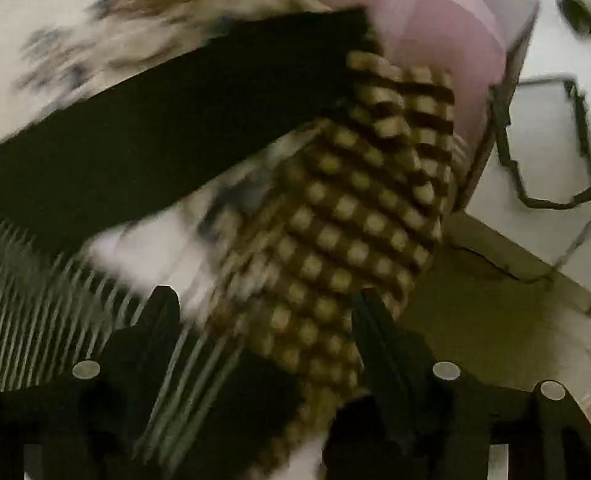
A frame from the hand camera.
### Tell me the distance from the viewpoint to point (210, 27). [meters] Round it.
0.31m

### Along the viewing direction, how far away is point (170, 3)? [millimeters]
311mm

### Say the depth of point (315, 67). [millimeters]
281mm

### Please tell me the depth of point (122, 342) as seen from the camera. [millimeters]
90mm

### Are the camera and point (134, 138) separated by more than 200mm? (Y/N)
Y

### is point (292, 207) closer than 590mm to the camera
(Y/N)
Y

